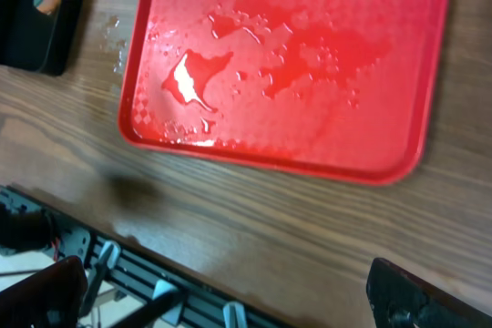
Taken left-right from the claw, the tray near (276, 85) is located 2.5 in right.
